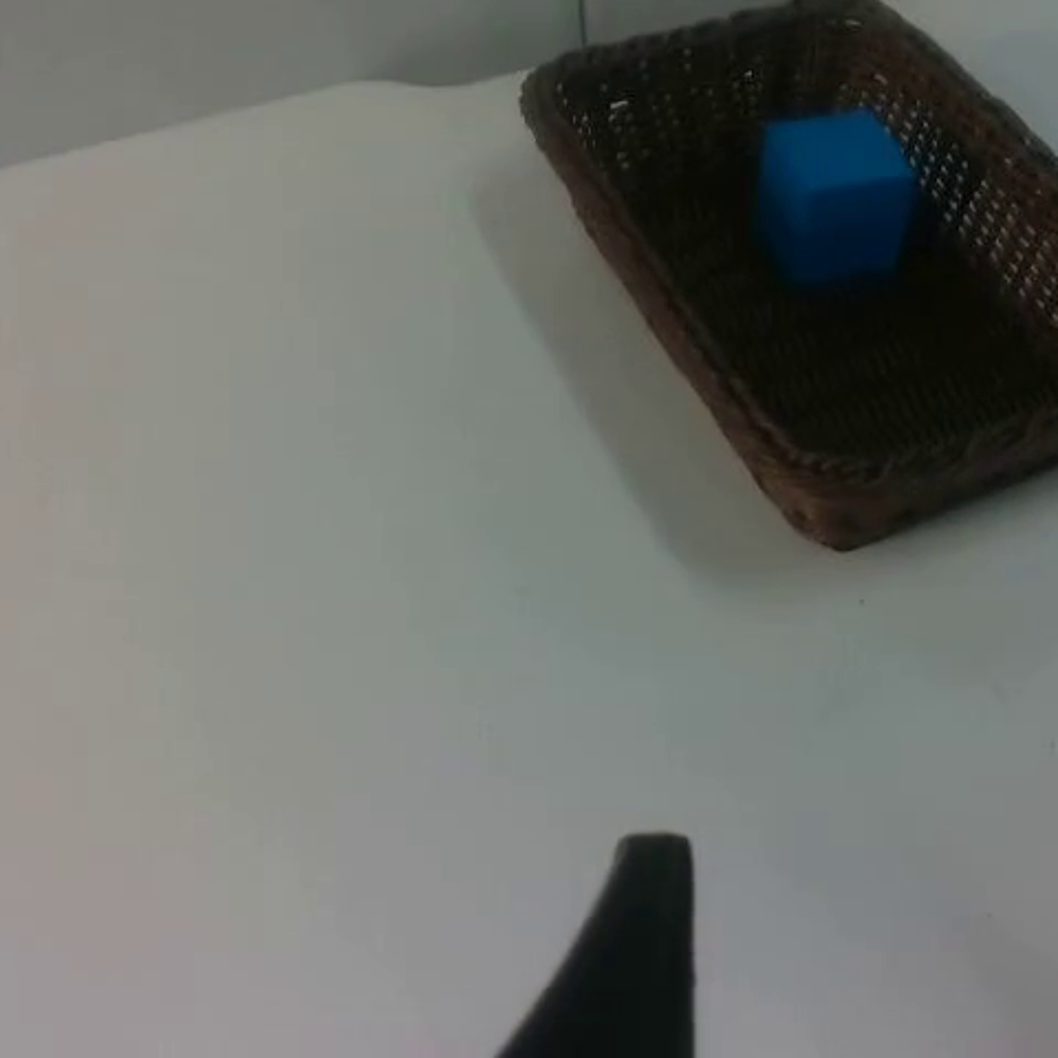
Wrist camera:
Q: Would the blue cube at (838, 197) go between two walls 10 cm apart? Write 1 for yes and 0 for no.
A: 1
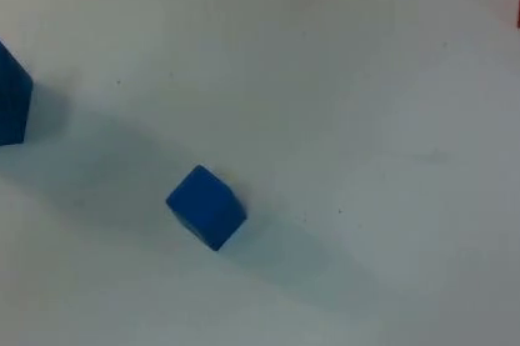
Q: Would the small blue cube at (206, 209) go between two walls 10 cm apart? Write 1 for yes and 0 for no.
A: 1
